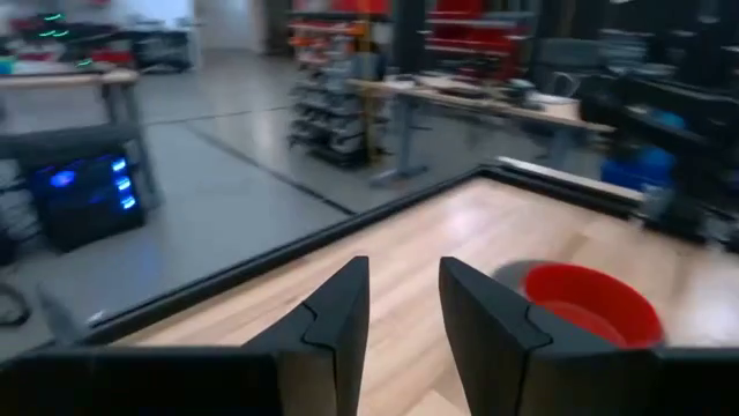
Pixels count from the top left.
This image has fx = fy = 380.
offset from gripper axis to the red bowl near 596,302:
right 9 in / down 6 in
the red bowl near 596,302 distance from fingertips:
14 in
